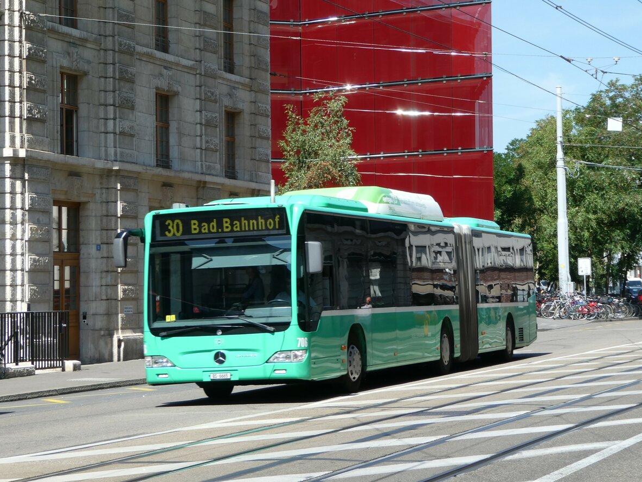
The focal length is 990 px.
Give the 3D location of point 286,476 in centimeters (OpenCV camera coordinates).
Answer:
(-27, 187, 788)

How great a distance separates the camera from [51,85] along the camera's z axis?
24.6 metres

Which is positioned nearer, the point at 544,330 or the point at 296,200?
the point at 296,200

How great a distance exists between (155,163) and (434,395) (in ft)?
52.5

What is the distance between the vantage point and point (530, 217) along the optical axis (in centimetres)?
6599

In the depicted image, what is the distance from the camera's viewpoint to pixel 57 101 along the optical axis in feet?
81.4

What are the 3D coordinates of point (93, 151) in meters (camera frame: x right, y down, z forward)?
(-5.94, -2.34, 25.86)

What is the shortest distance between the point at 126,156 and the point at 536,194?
40.7 meters

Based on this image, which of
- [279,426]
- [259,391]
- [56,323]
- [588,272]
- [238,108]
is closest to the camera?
[279,426]

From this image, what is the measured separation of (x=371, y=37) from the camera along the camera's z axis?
162 feet

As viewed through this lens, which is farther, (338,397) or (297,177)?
(297,177)

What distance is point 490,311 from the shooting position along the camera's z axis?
72.5 ft

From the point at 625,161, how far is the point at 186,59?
97.2 feet

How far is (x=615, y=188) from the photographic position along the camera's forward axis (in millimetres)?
50960

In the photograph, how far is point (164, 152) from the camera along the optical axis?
2900 cm

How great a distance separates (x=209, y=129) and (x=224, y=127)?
4.10 feet

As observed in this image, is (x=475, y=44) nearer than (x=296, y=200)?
No

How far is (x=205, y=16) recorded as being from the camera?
30.4m

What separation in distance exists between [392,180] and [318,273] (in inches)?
1377

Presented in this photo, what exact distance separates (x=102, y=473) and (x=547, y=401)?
6.62 meters

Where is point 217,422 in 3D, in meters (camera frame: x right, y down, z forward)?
(-1.25, 2.19, 11.95)

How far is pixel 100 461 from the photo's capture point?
9110 mm

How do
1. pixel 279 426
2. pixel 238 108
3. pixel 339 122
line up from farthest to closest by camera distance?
1. pixel 339 122
2. pixel 238 108
3. pixel 279 426
